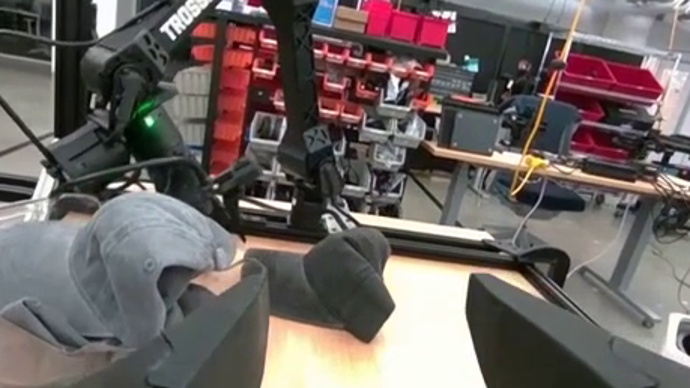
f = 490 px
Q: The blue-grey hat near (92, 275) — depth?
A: 33.0cm
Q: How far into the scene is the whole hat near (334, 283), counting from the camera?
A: 53.2cm
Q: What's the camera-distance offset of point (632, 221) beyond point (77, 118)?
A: 241.9cm
